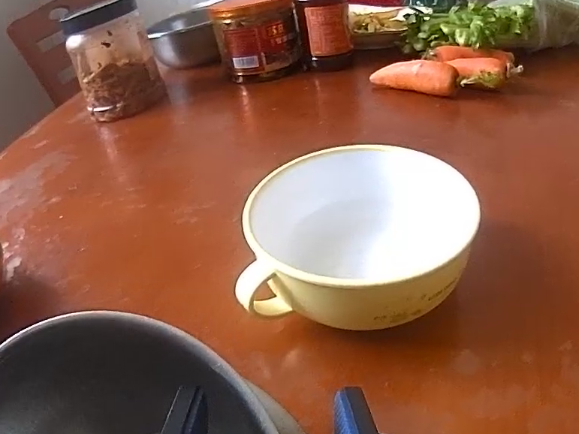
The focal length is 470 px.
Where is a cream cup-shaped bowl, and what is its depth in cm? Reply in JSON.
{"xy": [359, 239], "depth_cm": 25.3}
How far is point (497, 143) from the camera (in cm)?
32.3
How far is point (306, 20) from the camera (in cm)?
44.7
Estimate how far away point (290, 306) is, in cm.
21.4
